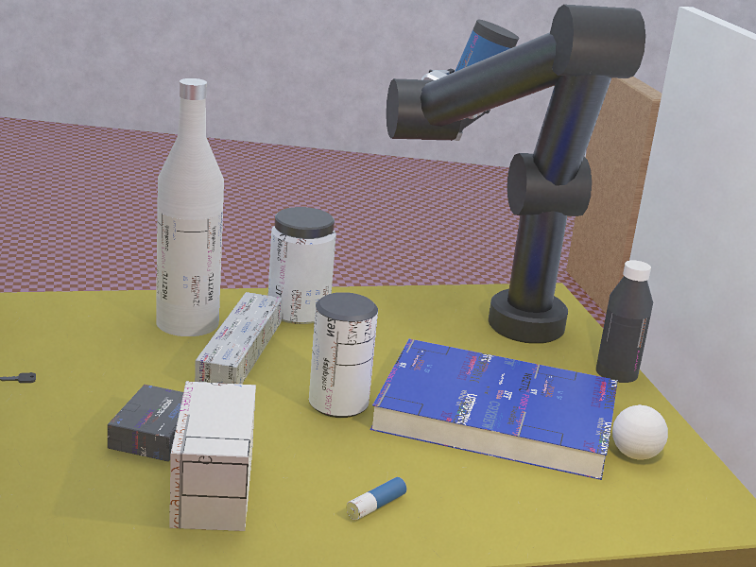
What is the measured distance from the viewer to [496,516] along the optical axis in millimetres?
1084

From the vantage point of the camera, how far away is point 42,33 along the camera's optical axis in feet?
14.712

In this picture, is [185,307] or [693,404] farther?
[693,404]

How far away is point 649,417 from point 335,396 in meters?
0.327

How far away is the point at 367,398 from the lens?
123.1 centimetres

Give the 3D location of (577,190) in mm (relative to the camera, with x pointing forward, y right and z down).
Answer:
(1361, 239, -111)

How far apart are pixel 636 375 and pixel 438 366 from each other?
9.96 inches

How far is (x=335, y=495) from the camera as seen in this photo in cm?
109.2

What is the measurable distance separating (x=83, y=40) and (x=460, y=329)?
344.6 centimetres

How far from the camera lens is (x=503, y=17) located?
14.360 ft

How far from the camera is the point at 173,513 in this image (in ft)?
3.334

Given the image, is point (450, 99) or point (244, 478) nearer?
point (244, 478)

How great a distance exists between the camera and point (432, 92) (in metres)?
1.405

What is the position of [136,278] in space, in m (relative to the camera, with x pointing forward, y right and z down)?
(3.332, -0.707, -0.015)

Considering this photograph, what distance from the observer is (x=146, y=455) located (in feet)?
3.679

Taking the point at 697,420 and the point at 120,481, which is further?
the point at 697,420

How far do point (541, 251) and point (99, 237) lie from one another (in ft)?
8.002
